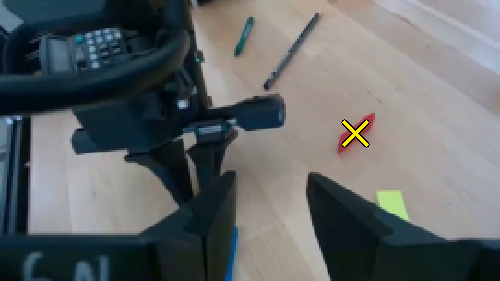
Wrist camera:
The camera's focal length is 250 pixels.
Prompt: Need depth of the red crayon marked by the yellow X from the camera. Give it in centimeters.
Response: approx. 25 cm

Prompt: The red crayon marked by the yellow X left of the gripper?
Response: no

